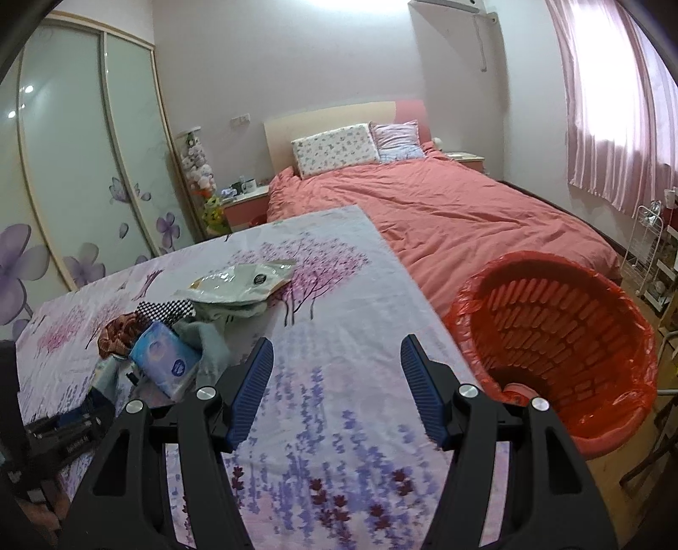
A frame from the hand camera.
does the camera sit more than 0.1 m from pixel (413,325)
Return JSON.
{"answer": true}

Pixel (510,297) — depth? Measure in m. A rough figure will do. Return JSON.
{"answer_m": 0.31}

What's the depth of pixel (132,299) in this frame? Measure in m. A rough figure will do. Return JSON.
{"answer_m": 0.35}

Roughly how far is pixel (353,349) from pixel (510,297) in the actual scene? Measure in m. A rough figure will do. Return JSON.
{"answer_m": 0.25}

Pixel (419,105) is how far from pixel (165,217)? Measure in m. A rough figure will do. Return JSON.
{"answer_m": 2.32}

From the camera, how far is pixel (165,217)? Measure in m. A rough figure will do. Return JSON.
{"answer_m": 1.60}

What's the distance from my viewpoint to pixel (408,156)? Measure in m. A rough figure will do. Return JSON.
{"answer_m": 1.89}

